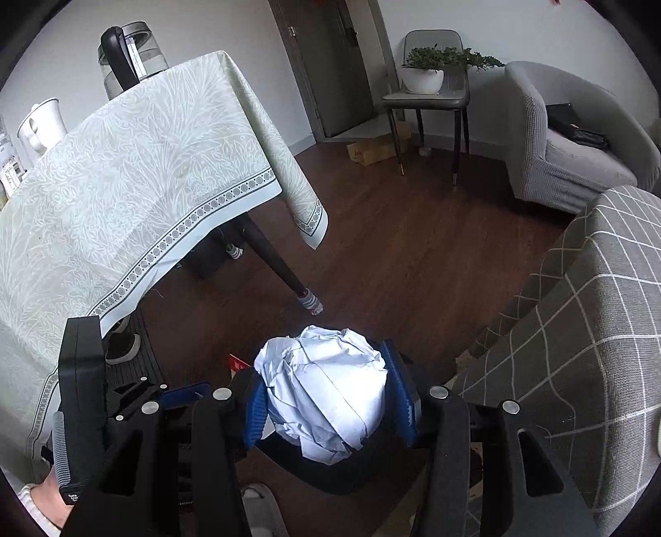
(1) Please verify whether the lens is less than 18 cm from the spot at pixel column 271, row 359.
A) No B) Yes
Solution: B
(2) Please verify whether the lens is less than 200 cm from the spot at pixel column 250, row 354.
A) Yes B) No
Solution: A
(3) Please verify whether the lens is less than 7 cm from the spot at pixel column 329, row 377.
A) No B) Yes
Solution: A
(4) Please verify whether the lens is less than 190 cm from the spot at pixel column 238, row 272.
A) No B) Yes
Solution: B
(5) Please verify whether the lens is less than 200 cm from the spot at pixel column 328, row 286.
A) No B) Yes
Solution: B
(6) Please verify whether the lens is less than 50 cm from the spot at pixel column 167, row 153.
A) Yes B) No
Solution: A
